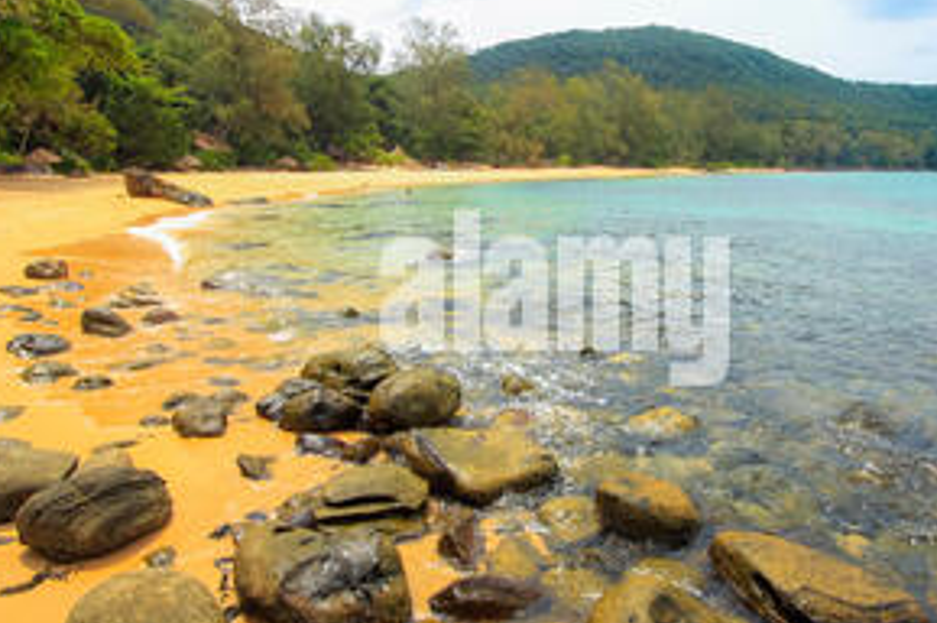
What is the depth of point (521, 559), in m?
3.745
